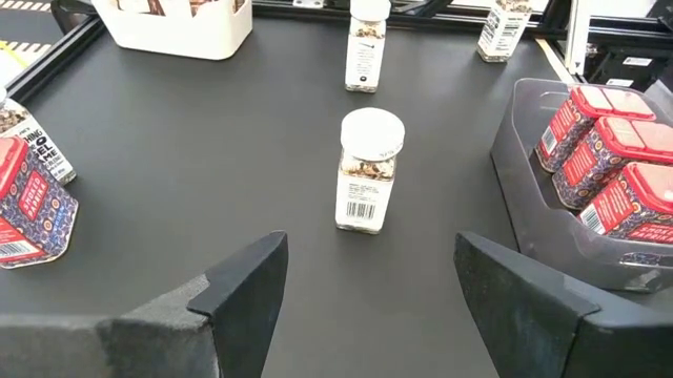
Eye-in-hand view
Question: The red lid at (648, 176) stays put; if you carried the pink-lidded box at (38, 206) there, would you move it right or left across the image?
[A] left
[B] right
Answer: [B] right

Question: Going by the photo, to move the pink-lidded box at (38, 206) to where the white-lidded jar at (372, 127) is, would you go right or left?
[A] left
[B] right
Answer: [B] right

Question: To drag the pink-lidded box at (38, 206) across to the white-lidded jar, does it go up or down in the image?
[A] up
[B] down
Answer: [A] up

